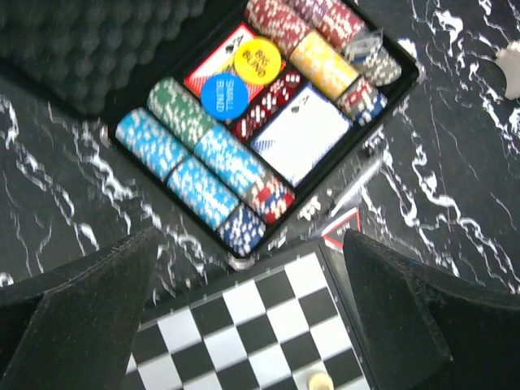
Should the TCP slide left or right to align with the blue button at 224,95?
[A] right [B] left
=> [B] left
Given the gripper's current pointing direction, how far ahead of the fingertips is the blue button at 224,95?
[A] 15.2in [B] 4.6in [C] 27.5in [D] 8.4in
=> [D] 8.4in
